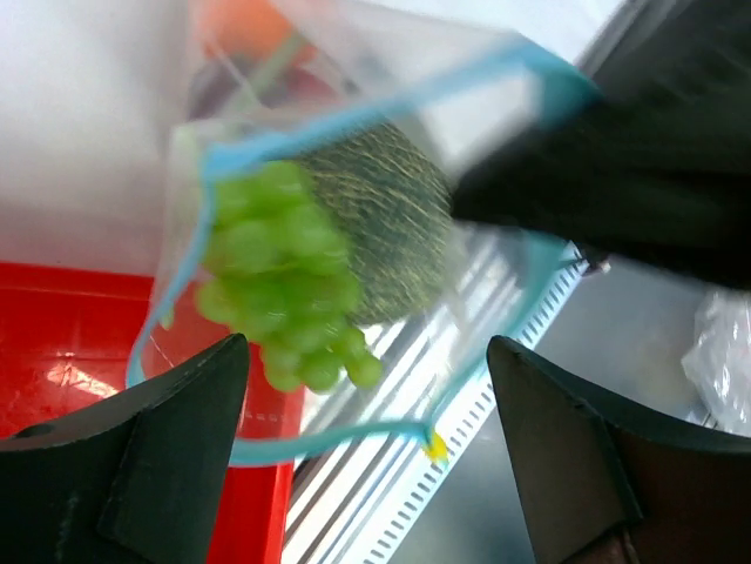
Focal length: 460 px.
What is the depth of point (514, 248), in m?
0.464
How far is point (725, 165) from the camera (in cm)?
9.3
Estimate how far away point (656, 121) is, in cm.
9.0
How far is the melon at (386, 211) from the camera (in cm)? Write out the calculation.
Physical span ~ 9.2 cm
Endpoints: (358, 131), (421, 311)
Span in the image = sqrt((421 - 358)**2 + (311 - 131)**2) = 191 px
Distance from the camera = focal length * physical span / span in the image = 460 * 9.2 / 191 = 22.2 cm
